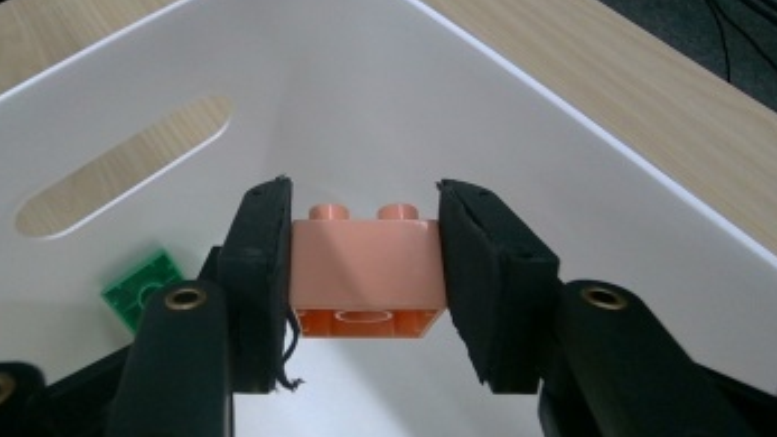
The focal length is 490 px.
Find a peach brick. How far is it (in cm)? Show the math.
Pixel: (366, 274)
Endpoints: (368, 220), (368, 337)
Apparent size = 337 - 220 = 117 px
Real size ≈ 2.4 cm
Distance = focal length · real size / apparent size = 490 · 2.4 / 117 = 10.1 cm
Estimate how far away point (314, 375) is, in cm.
22.7
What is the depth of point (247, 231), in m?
0.081
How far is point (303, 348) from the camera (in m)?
0.233
